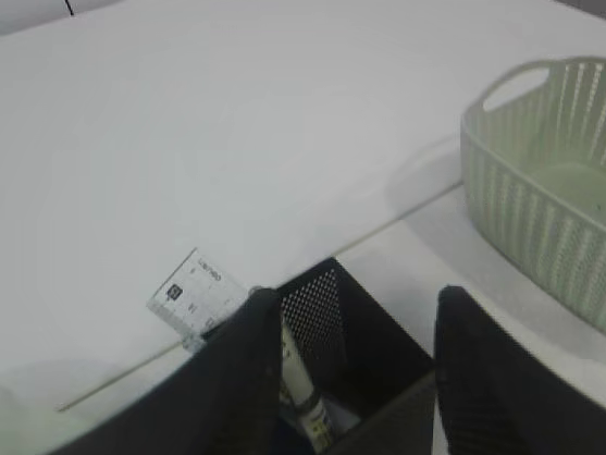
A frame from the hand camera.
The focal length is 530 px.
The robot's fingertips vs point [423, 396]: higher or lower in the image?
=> higher
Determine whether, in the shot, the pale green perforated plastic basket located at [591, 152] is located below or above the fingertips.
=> above
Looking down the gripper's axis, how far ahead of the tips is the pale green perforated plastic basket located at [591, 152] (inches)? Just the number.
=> 12.2
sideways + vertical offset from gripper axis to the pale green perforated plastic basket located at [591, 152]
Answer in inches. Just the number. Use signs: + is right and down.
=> (7.4, 2.2)
